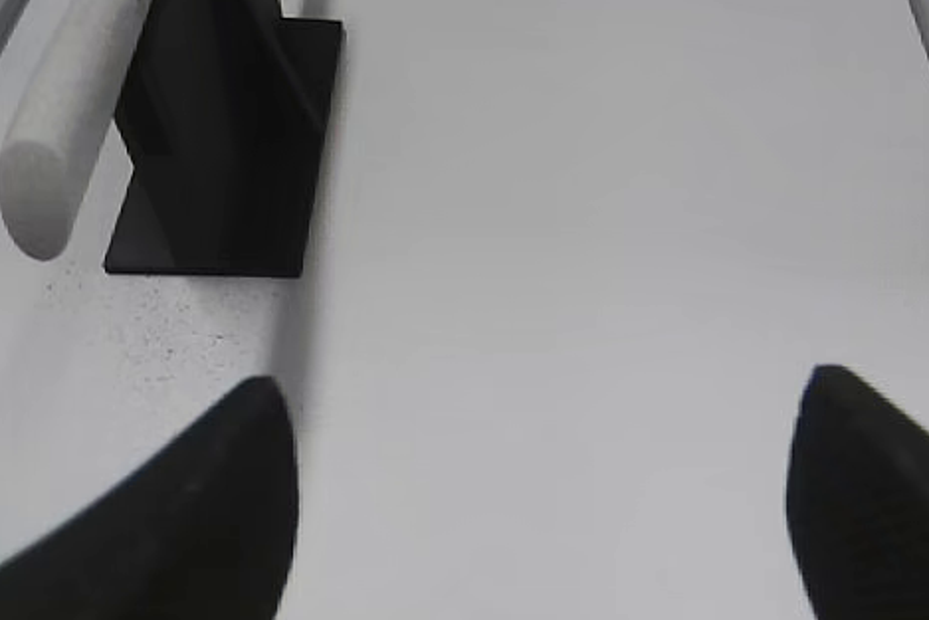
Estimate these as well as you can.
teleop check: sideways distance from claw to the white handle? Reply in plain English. My estimate is 0.124 m to the left.
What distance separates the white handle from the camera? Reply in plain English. The white handle sits about 0.248 m away.
